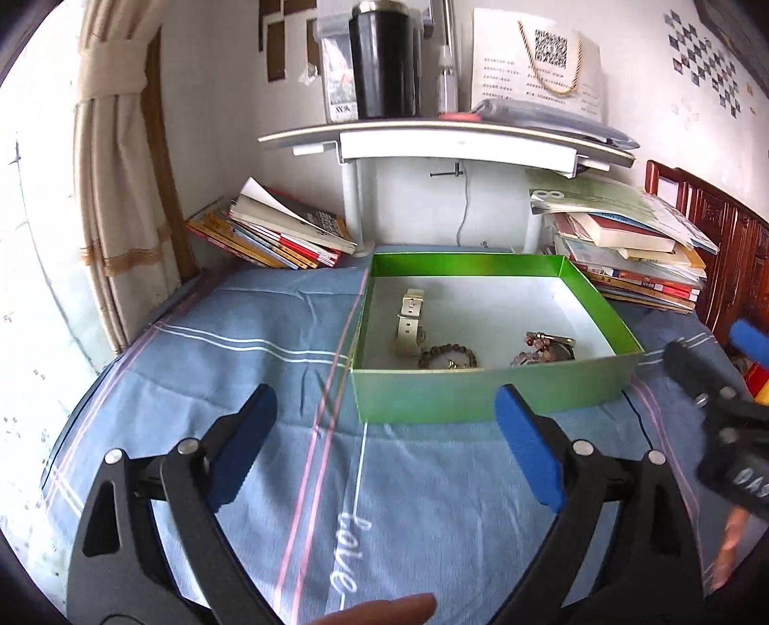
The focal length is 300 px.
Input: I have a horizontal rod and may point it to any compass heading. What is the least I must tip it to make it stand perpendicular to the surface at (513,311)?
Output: About 88 degrees.
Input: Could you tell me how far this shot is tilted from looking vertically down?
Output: About 54 degrees.
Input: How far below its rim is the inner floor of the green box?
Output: About 7.0 cm.
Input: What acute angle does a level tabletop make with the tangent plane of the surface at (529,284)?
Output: About 79 degrees.
